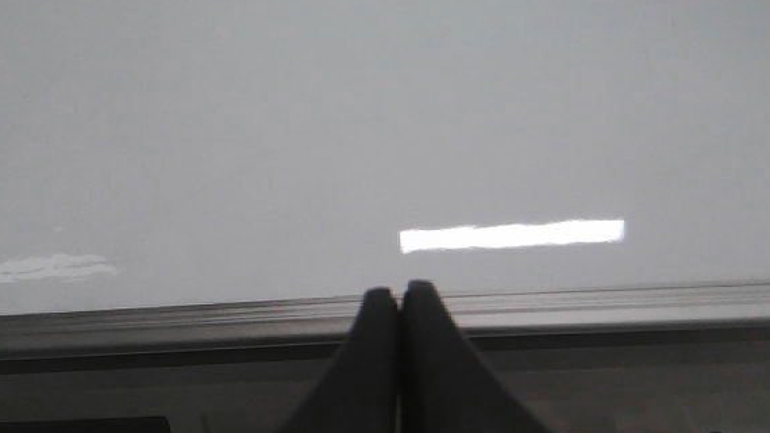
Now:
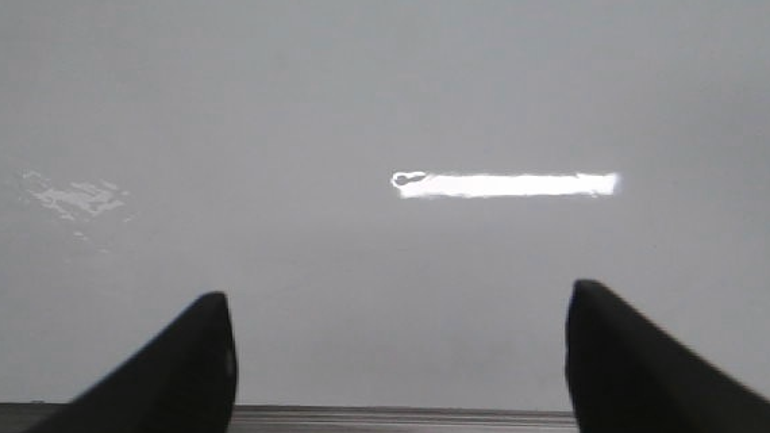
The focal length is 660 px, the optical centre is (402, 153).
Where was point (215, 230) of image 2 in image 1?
[158, 111]
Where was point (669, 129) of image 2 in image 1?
out of view
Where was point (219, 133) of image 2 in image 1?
[163, 6]
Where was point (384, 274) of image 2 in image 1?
[350, 146]
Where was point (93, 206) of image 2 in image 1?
[23, 94]
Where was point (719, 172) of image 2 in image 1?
[721, 8]
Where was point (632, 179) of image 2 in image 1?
[625, 23]
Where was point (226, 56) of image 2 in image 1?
out of view
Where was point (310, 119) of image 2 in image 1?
out of view
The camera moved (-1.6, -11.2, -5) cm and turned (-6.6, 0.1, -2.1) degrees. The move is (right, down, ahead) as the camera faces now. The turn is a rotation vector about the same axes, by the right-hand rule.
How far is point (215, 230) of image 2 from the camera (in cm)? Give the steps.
Same point in image 1: (158, 111)
Lens distortion: small
With the camera's turn undone = (158, 111) rotated by (6.6, -0.1, 2.1) degrees = (156, 25)
Disparity in y = 25 − 230 = -205 px
Pixels from centre = 25 − 153 = -128 px
Depth = (focal length × move down − pixels from centre × move ahead) ÷ disparity = (660 × (-11.2) − (-128) × (-5)) ÷ (-205) = (-7392 − 640) ÷ (-205) = -8032 ÷ (-205) = 39.2 cm
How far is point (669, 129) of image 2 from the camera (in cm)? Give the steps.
Same point in image 1: out of view, so can't triangulate
Estimated depth ≈ 36.8 cm
